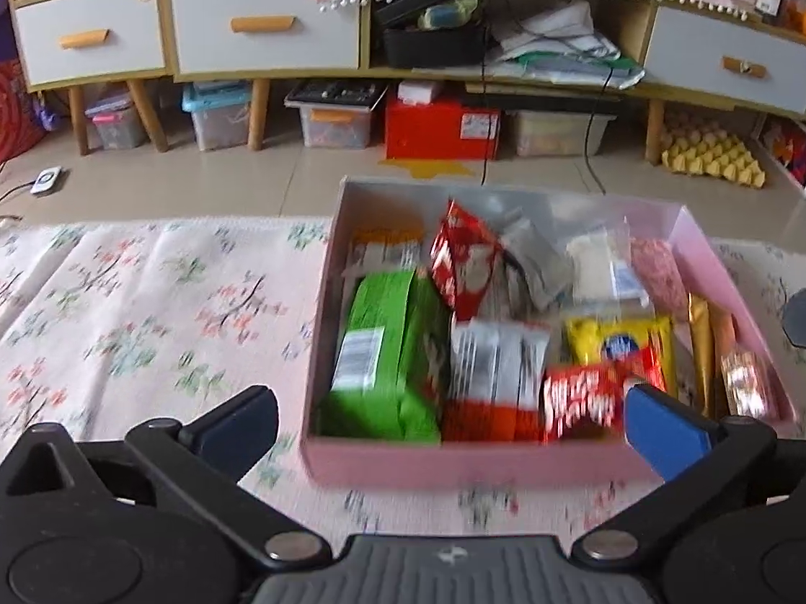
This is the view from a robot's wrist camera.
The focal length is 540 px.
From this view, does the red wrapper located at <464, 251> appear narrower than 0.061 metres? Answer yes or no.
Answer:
Yes
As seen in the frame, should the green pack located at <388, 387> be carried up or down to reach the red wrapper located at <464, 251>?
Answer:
Up
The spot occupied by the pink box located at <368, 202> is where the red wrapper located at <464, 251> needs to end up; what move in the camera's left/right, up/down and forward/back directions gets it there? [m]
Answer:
Left: 0.061 metres, up: 0.035 metres and forward: 0.101 metres
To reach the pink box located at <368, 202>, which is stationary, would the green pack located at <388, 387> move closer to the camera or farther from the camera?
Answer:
Farther
